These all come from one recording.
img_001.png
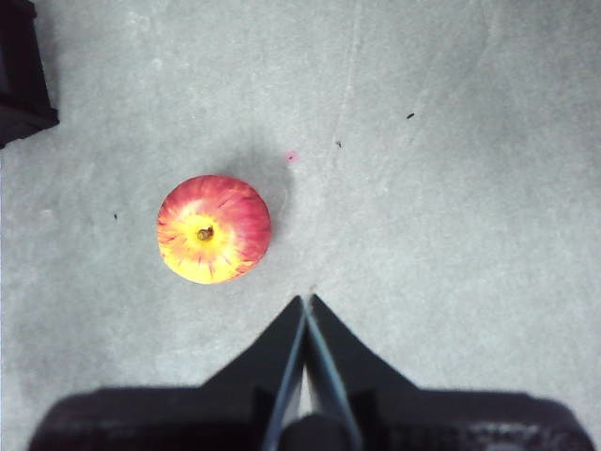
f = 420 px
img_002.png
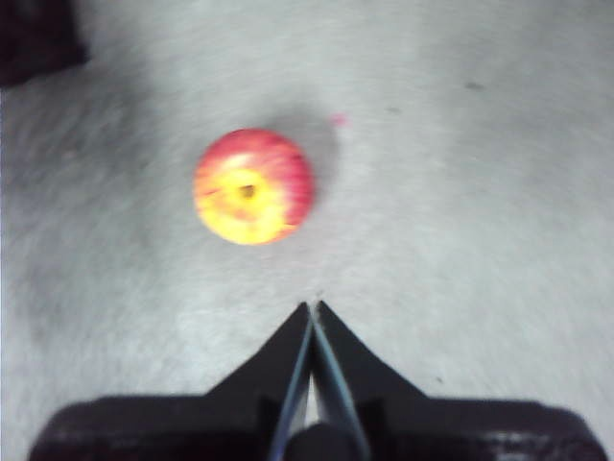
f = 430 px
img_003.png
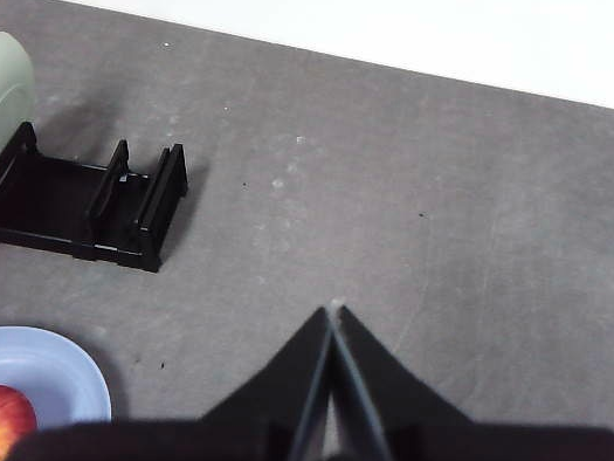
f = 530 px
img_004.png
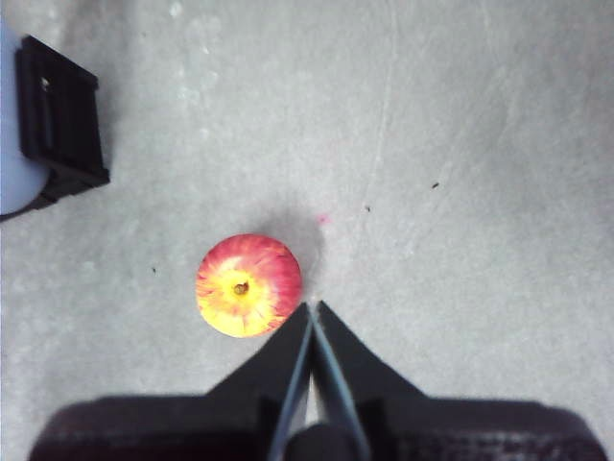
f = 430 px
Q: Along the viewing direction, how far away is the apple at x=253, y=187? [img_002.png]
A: About 26 cm.
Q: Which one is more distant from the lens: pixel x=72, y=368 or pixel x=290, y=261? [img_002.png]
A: Pixel x=72, y=368, it's more distant.
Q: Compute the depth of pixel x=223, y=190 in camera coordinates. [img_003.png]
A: I'd estimate 65 cm.
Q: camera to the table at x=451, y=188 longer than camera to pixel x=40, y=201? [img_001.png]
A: No
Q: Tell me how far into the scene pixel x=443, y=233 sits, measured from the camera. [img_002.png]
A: Depth: 29 cm.
